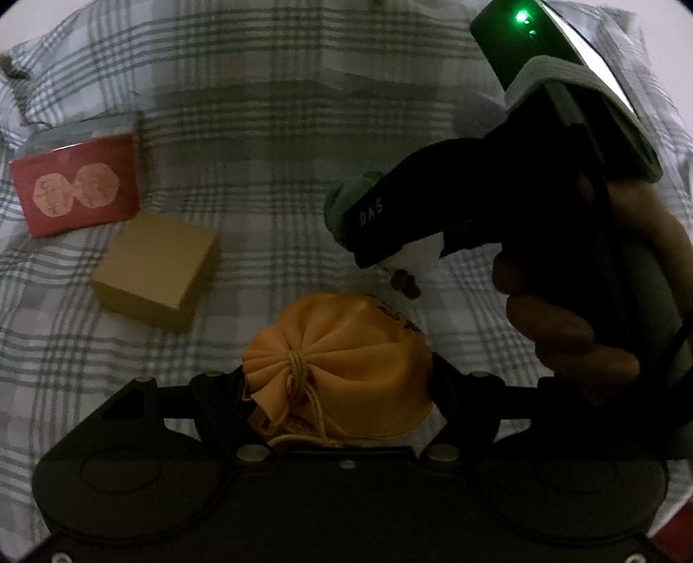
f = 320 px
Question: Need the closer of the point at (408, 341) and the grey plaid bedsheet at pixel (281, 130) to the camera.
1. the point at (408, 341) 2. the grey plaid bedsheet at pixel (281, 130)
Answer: 1

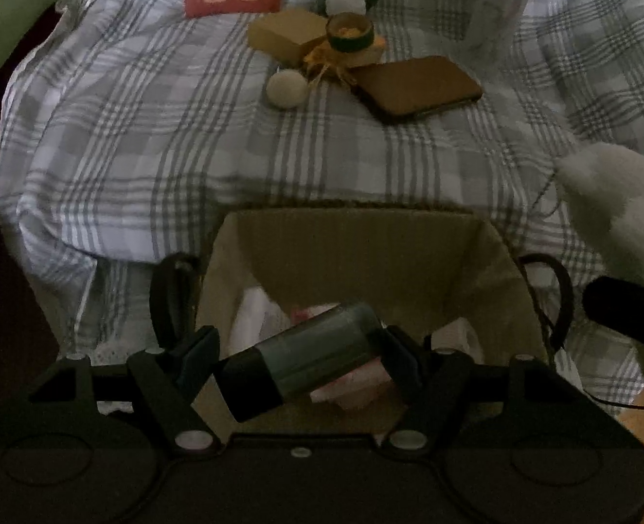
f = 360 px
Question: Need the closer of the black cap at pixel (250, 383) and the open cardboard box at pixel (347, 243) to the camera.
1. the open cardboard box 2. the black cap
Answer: 2

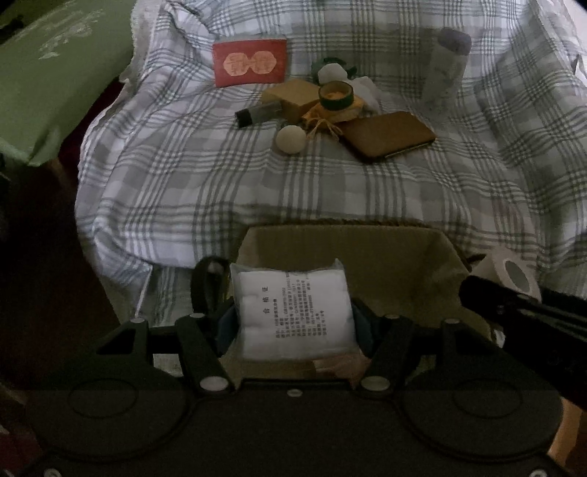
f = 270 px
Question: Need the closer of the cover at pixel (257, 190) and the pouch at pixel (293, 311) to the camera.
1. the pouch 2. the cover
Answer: 1

